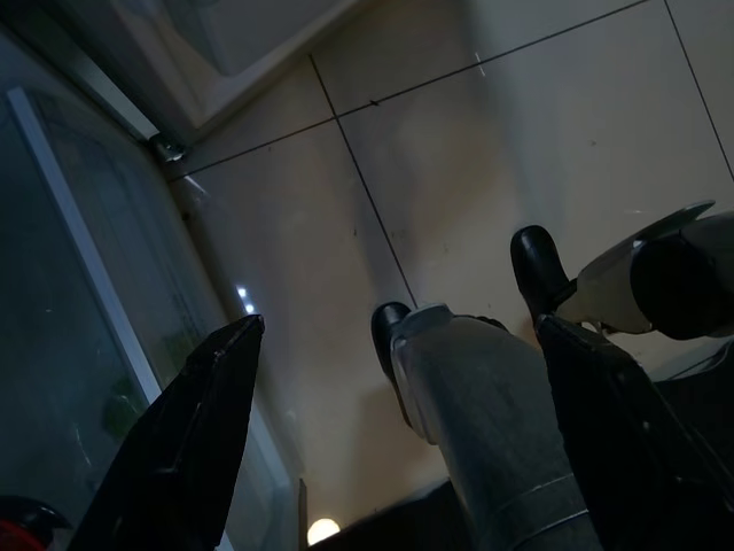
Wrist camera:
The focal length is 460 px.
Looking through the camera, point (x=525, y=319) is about 27.4in away.
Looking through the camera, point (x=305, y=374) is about 25.8in away.
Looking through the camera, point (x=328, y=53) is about 25.9in away.
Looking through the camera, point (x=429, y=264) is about 26.7in away.
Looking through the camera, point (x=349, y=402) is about 26.2in away.
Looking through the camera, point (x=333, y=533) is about 25.9in away.
